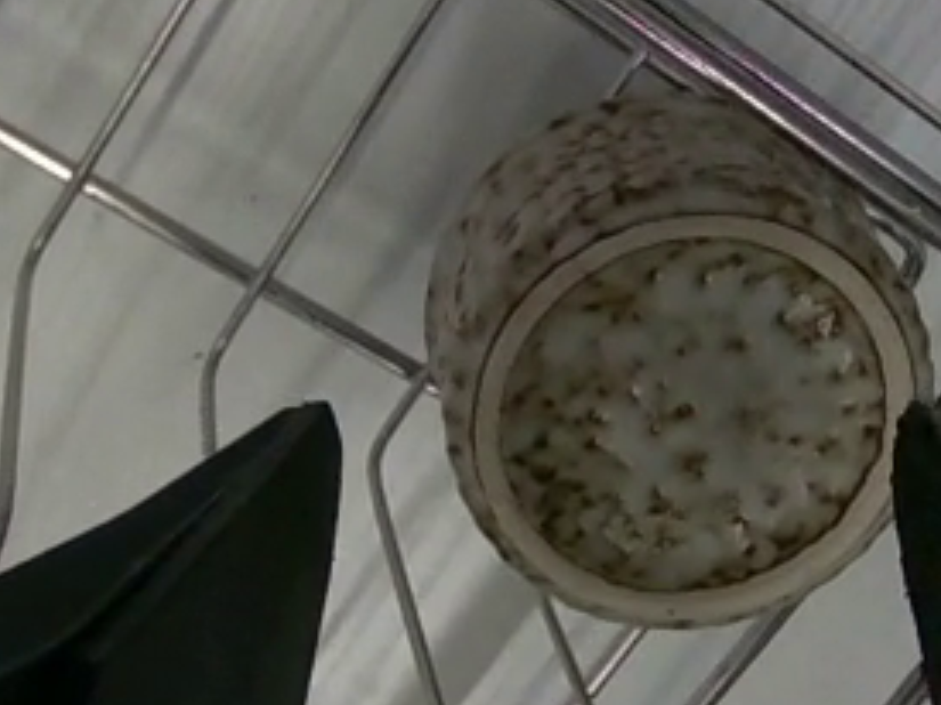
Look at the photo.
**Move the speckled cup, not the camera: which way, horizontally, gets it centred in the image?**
left

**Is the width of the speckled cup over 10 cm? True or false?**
false

